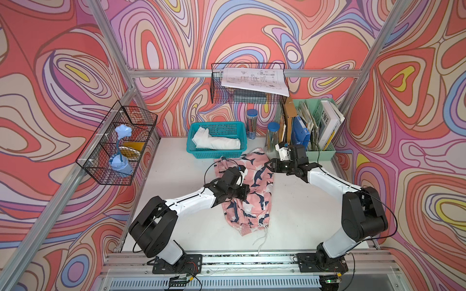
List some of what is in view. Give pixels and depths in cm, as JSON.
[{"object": "white yellow book", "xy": [332, 118], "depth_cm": 94.4}, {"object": "stack of worn papers", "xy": [314, 143], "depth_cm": 102.0}, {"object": "black wire side basket", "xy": [119, 150], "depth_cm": 71.5}, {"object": "white folded cloth", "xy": [202, 139], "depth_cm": 111.7}, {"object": "blue lid pencil tube", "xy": [252, 118], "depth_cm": 109.3}, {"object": "yellow item in basket", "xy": [132, 150], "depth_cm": 71.8}]
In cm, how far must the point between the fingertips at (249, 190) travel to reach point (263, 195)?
9.3
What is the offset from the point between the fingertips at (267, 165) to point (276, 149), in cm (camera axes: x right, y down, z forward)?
3.1, -7.9, -5.9
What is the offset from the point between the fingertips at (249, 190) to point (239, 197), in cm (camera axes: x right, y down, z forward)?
-5.0, 1.1, -9.2
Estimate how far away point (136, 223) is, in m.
0.462
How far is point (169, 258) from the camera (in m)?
0.589
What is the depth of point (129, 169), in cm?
70.7
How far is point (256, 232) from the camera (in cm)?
82.7
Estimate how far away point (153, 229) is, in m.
0.440
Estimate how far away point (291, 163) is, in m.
0.773
